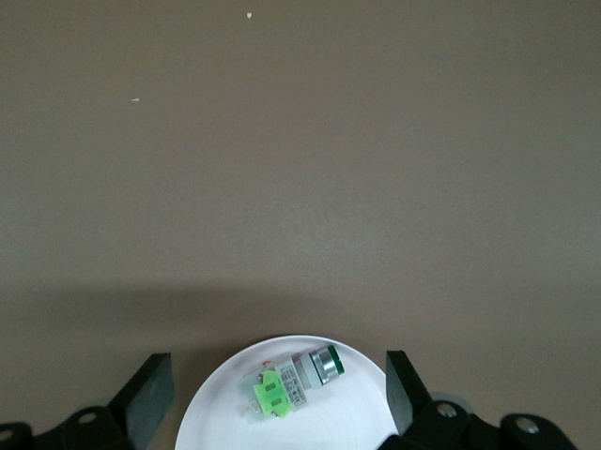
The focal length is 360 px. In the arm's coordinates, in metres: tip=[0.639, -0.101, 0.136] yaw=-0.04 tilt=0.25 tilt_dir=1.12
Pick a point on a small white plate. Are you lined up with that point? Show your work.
Small white plate: pixel (345, 416)
Going straight down, the gripper lands at: (271, 317)
Error right in the picture ~ 0.060 m
Error up in the picture ~ -0.082 m
Picture right, in the arm's axes = (cos(yaw), sin(yaw)) = (cos(-0.04), sin(-0.04)) = (0.999, -0.040)
Picture up, in the arm's axes = (-sin(yaw), cos(yaw)) = (0.040, 0.999)
Move = error right * picture right + error up * picture up = 0.060 * (0.999, -0.040) + (-0.082) * (0.040, 0.999) = (0.057, -0.084) m
New position = tip + move = (0.639, -0.101) + (0.057, -0.084) = (0.696, -0.185) m
Length of the move = sqrt(0.057**2 + (-0.084)**2) = 0.102 m
Lined up (within 0.02 m)? 0.102 >= 0.02, so no
